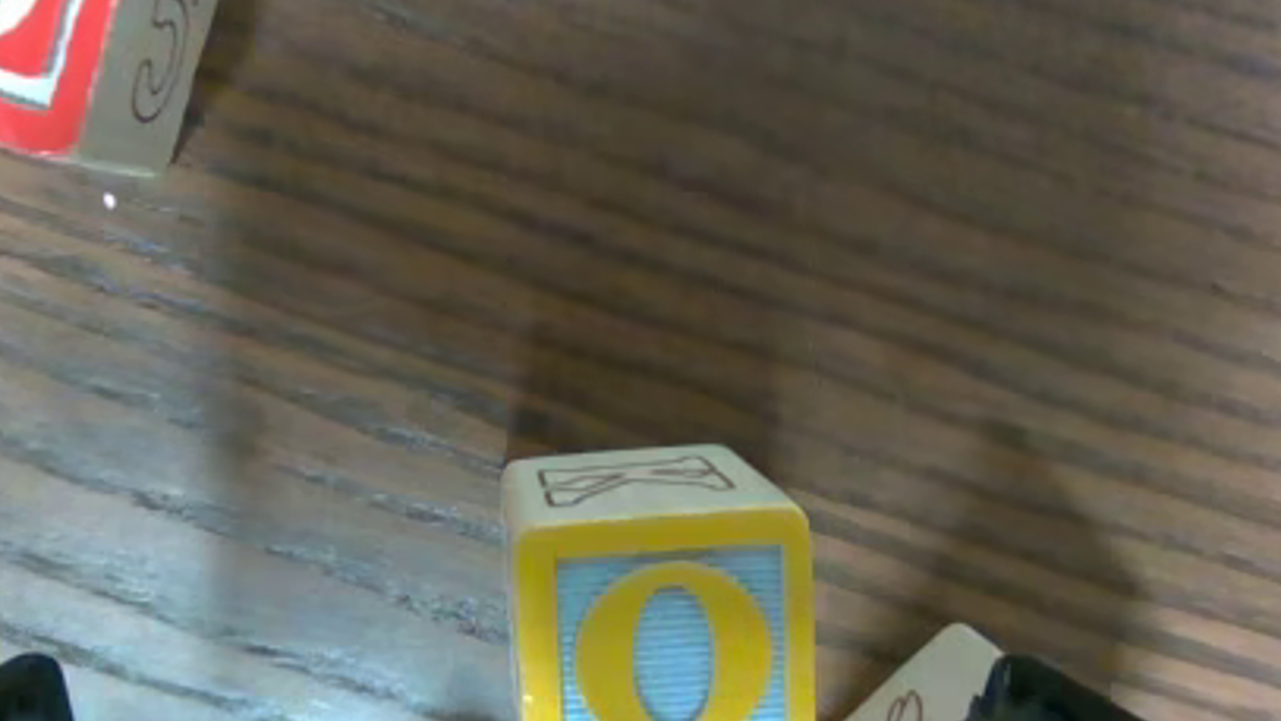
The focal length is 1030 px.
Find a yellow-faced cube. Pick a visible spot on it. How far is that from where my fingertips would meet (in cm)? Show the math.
Where the fingertips would meet: at (503, 720), depth ≈ 9.5 cm
Yellow-faced cube: at (665, 558), depth ≈ 9.9 cm
Ahead = object depth − fingertip depth = 9.9 − 9.5 = 0.4 cm
Right of the fingertips ≈ 1.6 cm
Down from the fingertips ≈ -1.4 cm
Straight-line distance = √(ahead² + right² + down²) = √(0.4² + 1.6² + (-1.4)²) = 2.2 cm
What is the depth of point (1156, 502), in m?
0.133
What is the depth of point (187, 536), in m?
0.127
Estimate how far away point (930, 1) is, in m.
0.124
